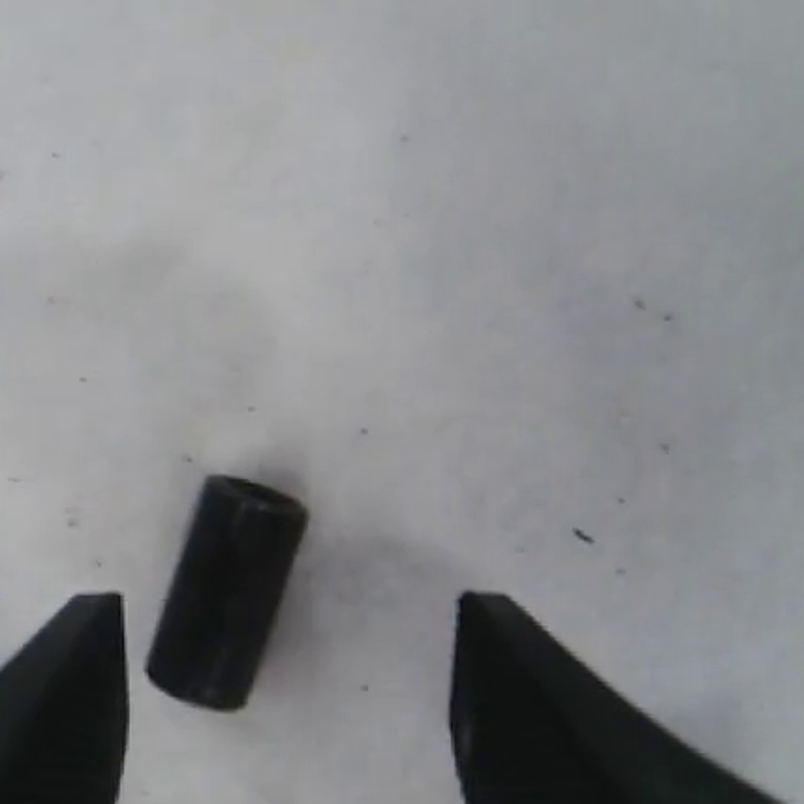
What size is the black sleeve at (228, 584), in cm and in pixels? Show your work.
True size ≈ 3.6 cm
Endpoints: (189, 704), (262, 485)
Size in the image = √((262 - 189)² + (704 - 485)²) = 231 px
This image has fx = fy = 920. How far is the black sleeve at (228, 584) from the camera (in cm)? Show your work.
Distance = focal length × true size / size in the image = 920 × 3.6 / 231 = 14.3 cm
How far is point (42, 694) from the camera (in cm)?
8.9
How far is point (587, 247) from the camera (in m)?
0.144
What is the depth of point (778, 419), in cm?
13.8
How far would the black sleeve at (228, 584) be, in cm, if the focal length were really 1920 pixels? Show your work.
Distance = focal length × true size / size in the image = 1920 × 3.6 / 231 = 29.9 cm
